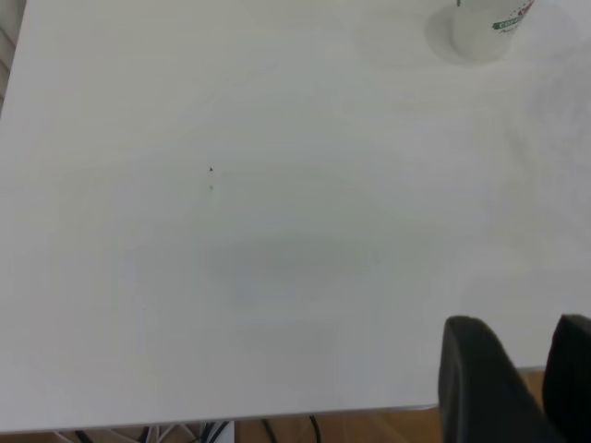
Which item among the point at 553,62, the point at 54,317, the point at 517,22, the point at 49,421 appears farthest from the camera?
the point at 553,62

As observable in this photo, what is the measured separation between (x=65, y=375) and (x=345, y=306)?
246 mm

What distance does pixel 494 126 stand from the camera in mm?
579

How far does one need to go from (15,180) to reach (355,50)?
14.98 inches

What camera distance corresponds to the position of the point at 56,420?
1.535 ft

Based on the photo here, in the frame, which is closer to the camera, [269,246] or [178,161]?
[269,246]

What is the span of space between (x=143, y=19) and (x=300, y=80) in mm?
204

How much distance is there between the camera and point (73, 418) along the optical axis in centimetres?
46.8

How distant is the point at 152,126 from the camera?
594 millimetres

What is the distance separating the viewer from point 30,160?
580 millimetres

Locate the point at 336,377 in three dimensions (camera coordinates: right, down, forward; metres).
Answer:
(0.029, 0.125, 0.475)

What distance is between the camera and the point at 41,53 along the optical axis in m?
0.642

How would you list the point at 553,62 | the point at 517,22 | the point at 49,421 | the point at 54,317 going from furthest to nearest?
1. the point at 553,62
2. the point at 517,22
3. the point at 54,317
4. the point at 49,421

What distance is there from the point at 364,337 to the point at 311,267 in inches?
3.14

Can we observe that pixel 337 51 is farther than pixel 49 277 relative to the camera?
Yes

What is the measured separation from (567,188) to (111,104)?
470mm

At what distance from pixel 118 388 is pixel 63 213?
0.183 metres

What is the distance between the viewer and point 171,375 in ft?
1.577

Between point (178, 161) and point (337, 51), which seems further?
point (337, 51)

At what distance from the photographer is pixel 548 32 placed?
0.631m

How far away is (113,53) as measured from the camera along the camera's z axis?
0.638m

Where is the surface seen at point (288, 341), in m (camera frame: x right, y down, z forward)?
(-0.012, 0.099, 0.489)

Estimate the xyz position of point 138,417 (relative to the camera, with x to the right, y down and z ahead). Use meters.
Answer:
(-0.134, 0.155, 0.467)
